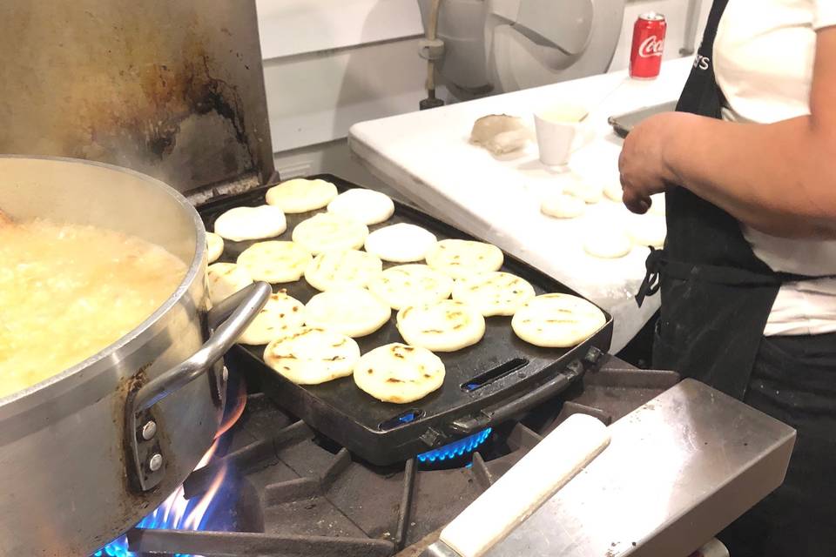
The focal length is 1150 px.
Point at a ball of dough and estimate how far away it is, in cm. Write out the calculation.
Pixel: (251, 223)
Edges: (215, 226), (286, 220)
Apparent span = sqrt((286 - 215)**2 + (226 - 220)**2) = 71 px
Real span ~ 9.0 cm
Distance from the camera = focal length * real span / apparent span = 1150 * 9.0 / 71 = 145.8 cm
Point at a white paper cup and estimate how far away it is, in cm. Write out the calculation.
Pixel: (557, 133)
Edges: (548, 164), (565, 107)
Apparent span = sqrt((565 - 548)**2 + (164 - 107)**2) = 59 px
Real span ~ 8.6 cm
Distance from the camera = focal length * real span / apparent span = 1150 * 8.6 / 59 = 167.6 cm
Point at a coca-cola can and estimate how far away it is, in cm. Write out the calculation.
Pixel: (647, 45)
Edges: (642, 78), (653, 11)
Apparent span = sqrt((653 - 642)**2 + (78 - 11)**2) = 68 px
Real span ~ 11.7 cm
Distance from the camera = focal length * real span / apparent span = 1150 * 11.7 / 68 = 197.9 cm
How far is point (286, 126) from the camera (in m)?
1.940
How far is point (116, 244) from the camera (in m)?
1.183
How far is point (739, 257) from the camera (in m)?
1.228
